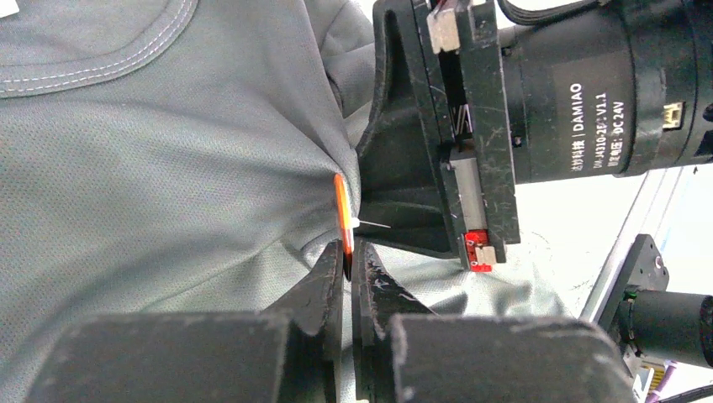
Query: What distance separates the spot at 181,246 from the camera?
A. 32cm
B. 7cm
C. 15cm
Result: C
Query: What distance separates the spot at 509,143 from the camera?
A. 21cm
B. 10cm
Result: B
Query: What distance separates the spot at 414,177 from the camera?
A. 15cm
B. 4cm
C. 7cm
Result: A
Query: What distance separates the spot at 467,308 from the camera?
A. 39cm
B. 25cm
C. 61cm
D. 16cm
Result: B
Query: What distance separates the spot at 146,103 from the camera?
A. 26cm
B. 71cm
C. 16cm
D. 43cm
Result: C
